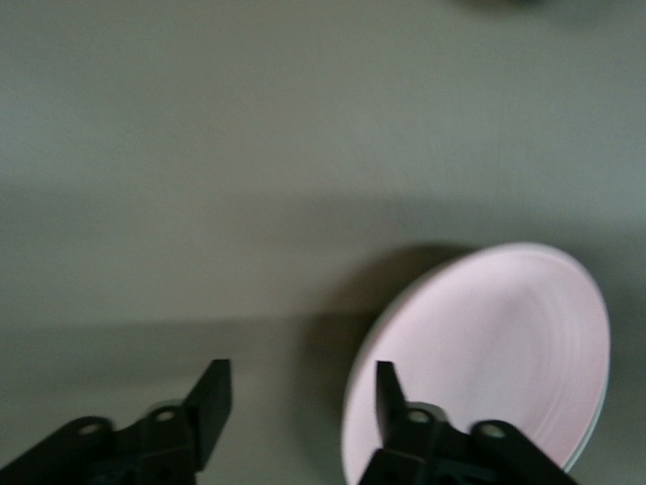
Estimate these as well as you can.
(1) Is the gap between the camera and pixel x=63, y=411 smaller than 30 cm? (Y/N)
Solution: Y.
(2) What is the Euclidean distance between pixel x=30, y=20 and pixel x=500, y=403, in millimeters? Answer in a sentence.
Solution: Measured point to point, pixel x=30, y=20 and pixel x=500, y=403 are 340 mm apart.
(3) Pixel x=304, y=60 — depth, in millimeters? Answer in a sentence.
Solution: Along the camera's viewing axis, pixel x=304, y=60 is 212 mm out.
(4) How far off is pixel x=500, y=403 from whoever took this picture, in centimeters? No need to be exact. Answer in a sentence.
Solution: Pixel x=500, y=403 appears at a camera distance of 26 cm.
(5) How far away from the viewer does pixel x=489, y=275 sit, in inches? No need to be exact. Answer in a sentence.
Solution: Along the camera's viewing axis, pixel x=489, y=275 is 9 in out.
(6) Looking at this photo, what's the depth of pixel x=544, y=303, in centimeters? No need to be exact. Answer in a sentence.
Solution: Pixel x=544, y=303 has a depth from the camera of 25 cm.
